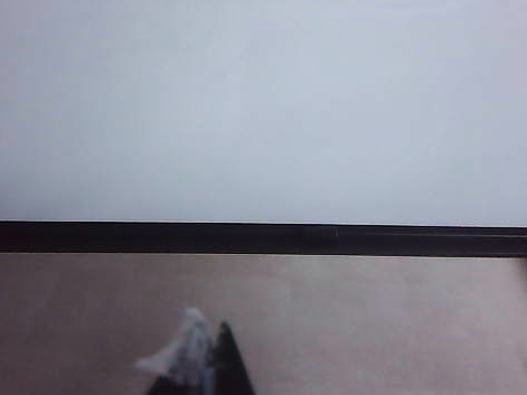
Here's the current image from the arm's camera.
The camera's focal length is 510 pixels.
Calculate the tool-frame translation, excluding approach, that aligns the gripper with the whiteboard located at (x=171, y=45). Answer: Left by 62 mm / down by 50 mm.
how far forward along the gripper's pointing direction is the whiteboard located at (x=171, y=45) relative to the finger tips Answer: 320 mm.
